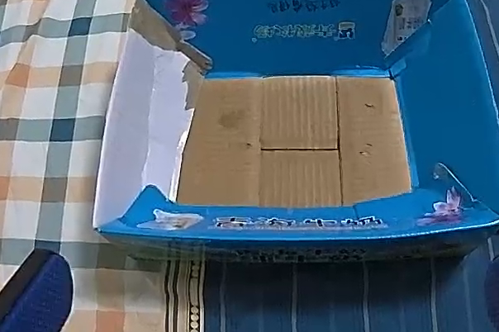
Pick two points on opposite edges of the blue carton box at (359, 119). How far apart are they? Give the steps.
Actual size ≈ 34.7 cm
Edge pixels: (106, 119), (498, 119)
Apparent size = 498 − 106 = 392 px
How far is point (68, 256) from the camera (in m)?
0.469
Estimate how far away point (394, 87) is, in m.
0.551
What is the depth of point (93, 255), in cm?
46.9
